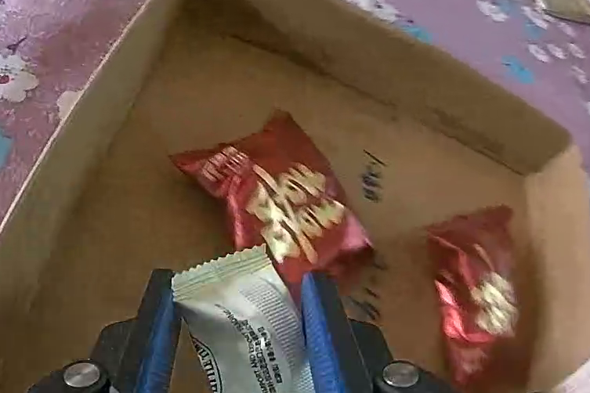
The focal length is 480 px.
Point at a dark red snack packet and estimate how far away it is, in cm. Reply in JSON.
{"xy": [283, 197], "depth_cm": 15.1}
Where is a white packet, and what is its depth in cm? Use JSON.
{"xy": [239, 314], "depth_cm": 11.9}
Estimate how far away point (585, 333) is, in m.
0.15
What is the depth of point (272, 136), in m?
0.16
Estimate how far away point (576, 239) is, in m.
0.17
